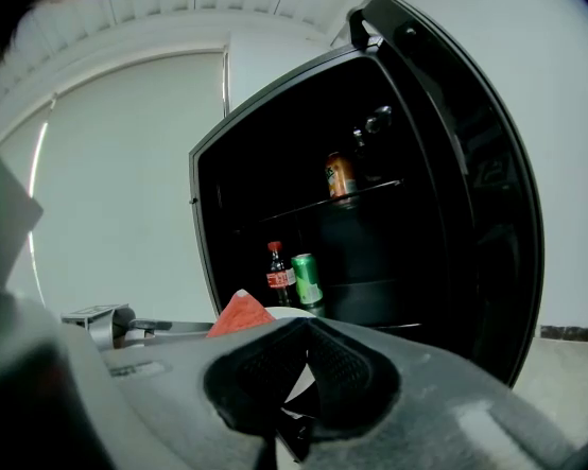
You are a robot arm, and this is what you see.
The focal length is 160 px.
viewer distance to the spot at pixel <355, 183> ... 0.297 m
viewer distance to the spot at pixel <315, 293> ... 0.350 m
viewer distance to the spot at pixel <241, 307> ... 0.138 m
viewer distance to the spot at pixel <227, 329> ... 0.126 m
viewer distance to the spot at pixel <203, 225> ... 0.260 m
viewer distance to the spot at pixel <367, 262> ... 0.420 m
